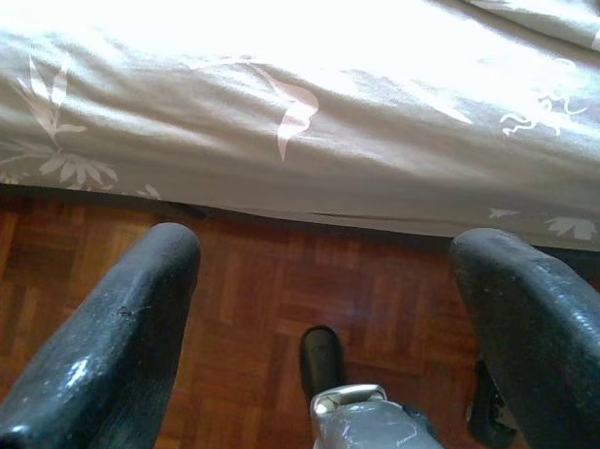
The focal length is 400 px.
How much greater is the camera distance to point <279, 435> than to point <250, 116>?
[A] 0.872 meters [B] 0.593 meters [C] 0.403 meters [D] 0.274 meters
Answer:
C
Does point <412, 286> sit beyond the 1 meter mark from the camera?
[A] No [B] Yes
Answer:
A
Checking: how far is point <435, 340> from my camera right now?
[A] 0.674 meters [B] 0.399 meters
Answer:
A
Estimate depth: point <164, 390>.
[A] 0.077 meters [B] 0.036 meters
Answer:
A
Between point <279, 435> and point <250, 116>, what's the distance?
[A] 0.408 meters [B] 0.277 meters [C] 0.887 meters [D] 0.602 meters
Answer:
D
